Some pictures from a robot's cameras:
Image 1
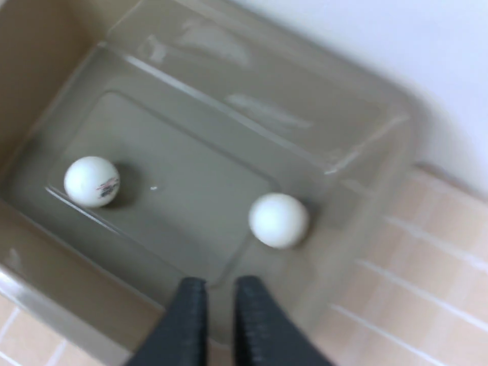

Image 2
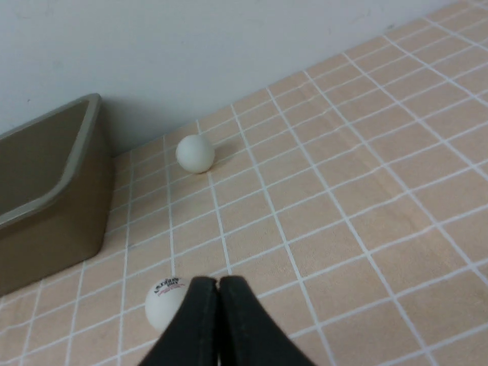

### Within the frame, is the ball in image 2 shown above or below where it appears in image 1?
above

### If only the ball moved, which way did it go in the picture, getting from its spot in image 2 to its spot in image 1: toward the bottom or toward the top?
toward the bottom

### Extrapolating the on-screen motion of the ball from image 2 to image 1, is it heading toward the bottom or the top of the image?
the bottom

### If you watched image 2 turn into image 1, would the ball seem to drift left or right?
right

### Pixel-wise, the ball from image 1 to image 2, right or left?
left

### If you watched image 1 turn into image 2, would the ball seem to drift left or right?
left

